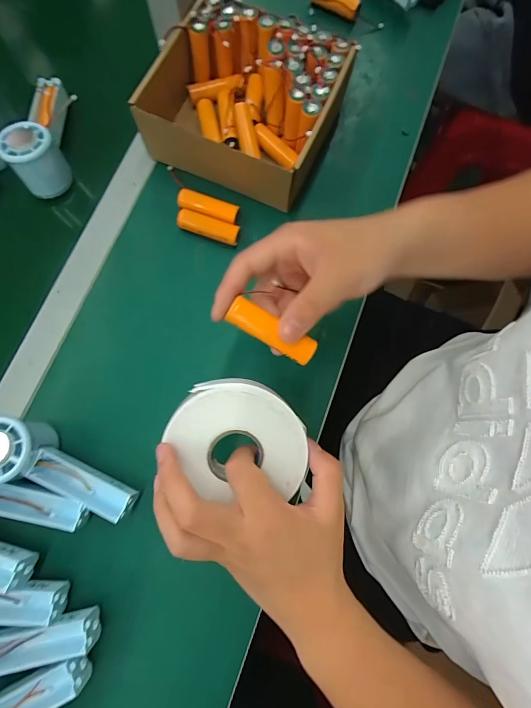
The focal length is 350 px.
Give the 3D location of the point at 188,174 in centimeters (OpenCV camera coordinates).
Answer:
(-9.6, -22.2, 43.5)

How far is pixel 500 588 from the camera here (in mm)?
213

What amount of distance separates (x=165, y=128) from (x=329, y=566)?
439 mm

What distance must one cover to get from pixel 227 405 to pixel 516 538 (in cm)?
20.2

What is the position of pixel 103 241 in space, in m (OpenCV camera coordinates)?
(-0.199, -0.137, 0.424)

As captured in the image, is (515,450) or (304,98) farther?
(304,98)

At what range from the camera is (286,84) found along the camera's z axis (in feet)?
1.256

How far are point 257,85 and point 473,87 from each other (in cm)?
48.8

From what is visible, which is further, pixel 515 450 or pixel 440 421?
pixel 440 421

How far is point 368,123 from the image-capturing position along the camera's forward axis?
18.23 inches

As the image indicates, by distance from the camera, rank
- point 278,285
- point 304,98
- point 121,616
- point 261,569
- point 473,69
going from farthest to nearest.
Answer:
point 473,69 > point 304,98 > point 121,616 > point 278,285 > point 261,569

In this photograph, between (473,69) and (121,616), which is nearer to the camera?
(121,616)

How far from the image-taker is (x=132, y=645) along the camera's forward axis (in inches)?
12.90

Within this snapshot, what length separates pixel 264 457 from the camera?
272 mm

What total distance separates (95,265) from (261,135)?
256mm

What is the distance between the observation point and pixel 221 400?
0.260 meters

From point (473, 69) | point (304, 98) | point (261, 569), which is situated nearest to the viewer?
point (261, 569)

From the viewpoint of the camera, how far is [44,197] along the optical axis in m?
0.421

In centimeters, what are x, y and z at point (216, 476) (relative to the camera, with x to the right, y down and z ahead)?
(-3.8, 9.4, 26.8)

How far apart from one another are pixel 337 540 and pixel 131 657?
0.242 metres

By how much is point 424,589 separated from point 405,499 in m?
0.078

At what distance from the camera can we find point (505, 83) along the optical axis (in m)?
0.675

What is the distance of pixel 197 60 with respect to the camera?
426mm
